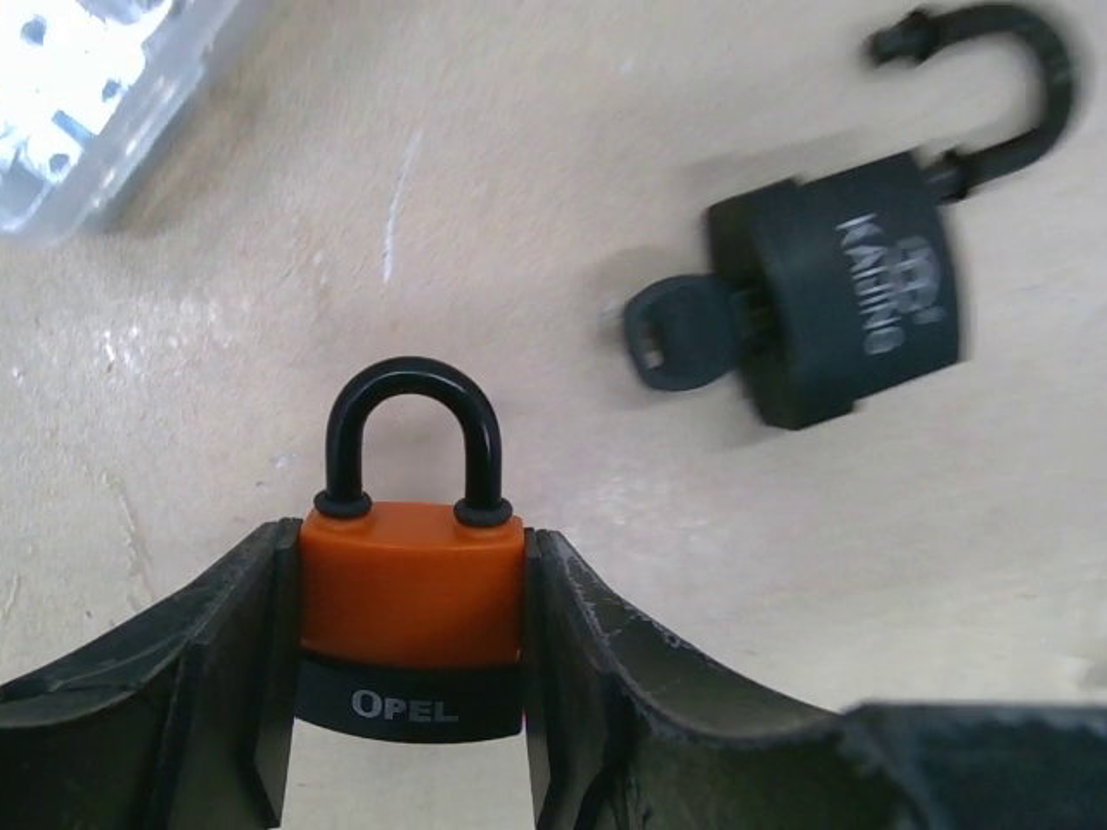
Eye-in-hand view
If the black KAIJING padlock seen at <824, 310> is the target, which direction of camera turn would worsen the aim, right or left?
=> Left
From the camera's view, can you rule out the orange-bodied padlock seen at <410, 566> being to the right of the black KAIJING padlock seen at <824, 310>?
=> Yes
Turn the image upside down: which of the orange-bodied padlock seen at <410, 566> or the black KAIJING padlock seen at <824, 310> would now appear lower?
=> The black KAIJING padlock
